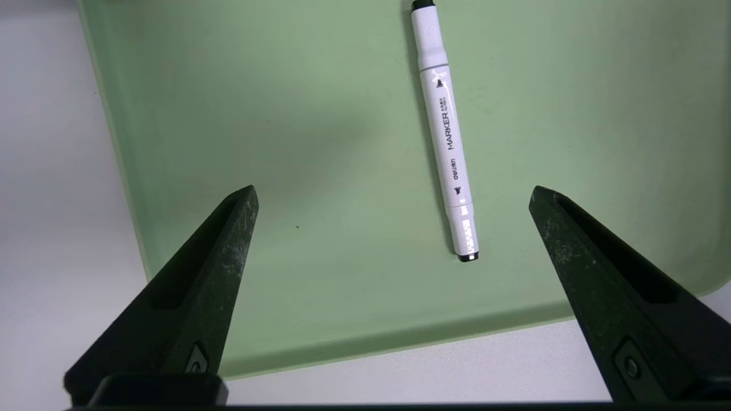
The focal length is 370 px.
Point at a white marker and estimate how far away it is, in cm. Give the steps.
Location: (445, 131)
Opposite edges: (430, 132), (459, 127)
Size in pixels = √((459 − 430)² + (132 − 127)²) = 29 px
Actual size ≈ 1.7 cm
Distance from the camera = focal length × actual size / size in pixels = 370 × 1.7 / 29 = 21.7 cm
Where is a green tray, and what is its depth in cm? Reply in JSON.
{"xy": [228, 115], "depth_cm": 21.3}
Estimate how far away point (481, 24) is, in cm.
21.7
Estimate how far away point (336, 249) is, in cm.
23.2
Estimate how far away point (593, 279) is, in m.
0.088
